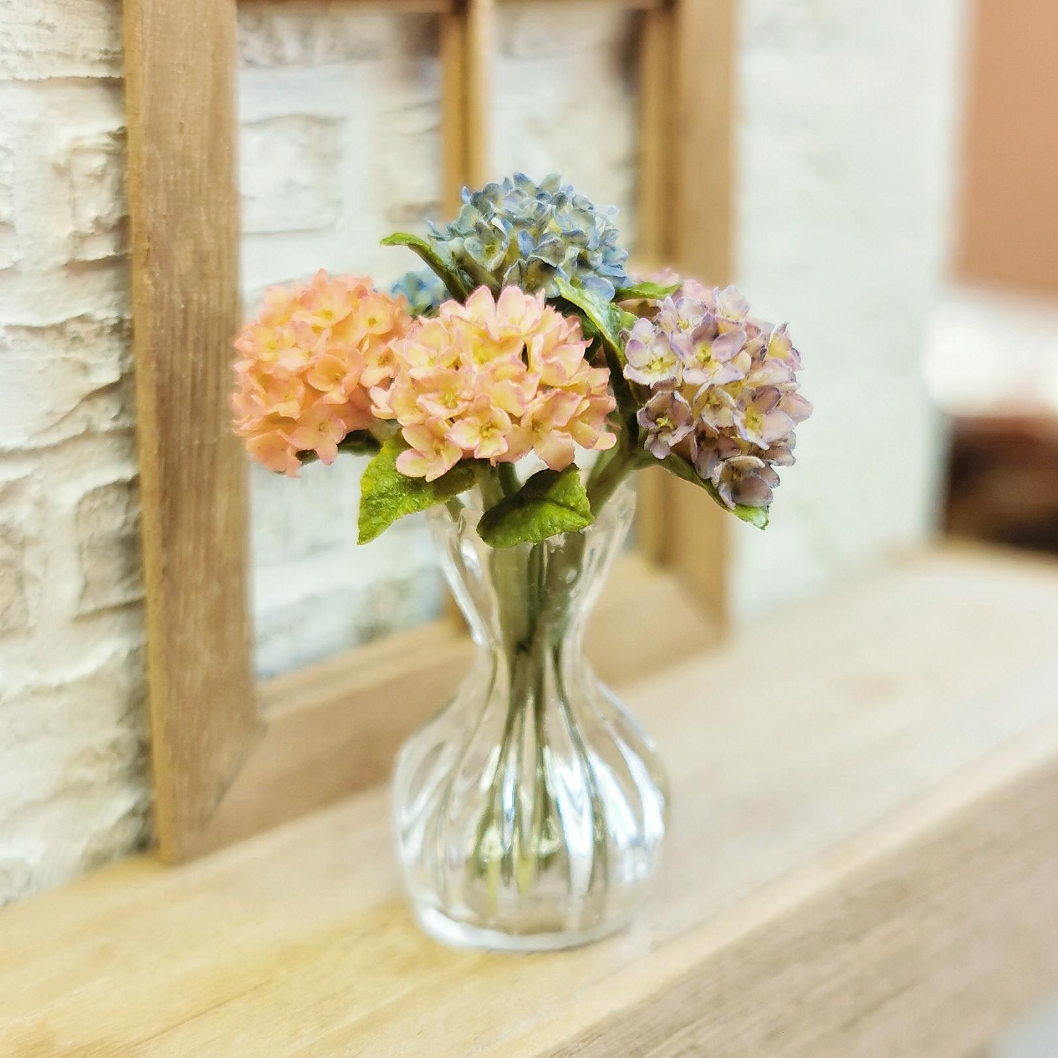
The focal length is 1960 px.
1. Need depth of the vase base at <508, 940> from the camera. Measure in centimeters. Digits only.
12
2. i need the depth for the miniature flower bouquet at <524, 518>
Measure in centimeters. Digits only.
11
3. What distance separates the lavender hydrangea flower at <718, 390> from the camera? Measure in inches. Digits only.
4
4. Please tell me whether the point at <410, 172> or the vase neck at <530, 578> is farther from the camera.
point at <410, 172>
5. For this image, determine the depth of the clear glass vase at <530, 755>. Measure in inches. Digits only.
5
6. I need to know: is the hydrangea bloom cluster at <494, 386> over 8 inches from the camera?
no
